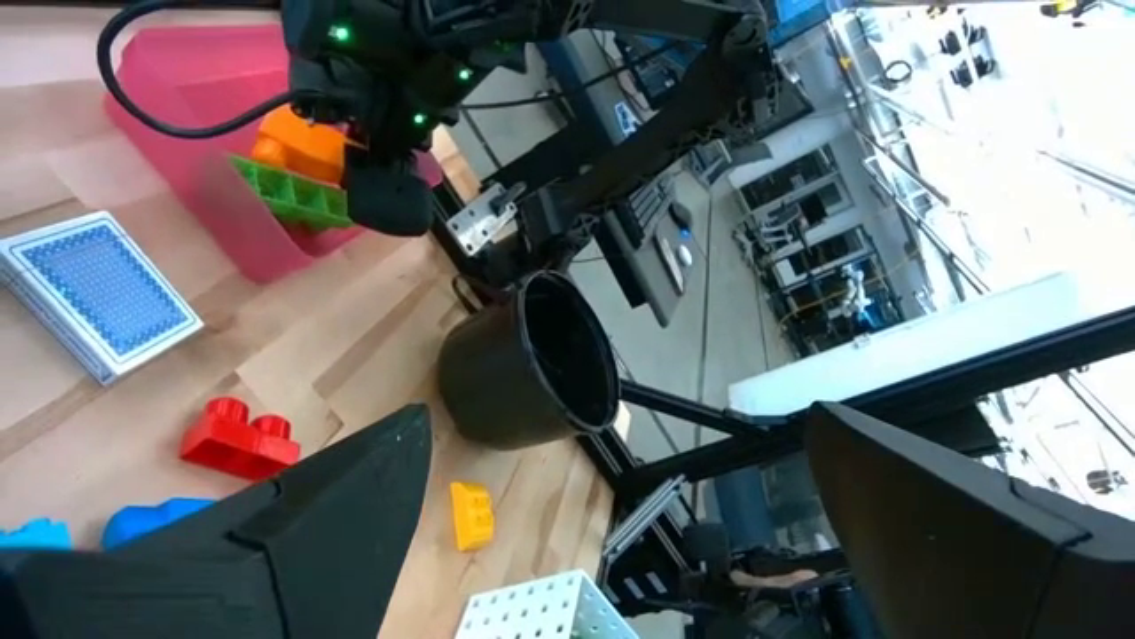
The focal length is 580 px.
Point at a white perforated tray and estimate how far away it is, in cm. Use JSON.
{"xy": [554, 606], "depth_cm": 44.7}
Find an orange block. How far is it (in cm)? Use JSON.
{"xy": [470, 496], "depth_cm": 54.2}
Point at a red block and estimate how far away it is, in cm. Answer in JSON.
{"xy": [250, 451], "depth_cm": 36.5}
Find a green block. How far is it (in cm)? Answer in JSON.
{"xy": [305, 201], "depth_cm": 49.8}
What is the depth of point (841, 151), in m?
4.903
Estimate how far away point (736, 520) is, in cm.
232.2
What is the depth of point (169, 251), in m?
0.404
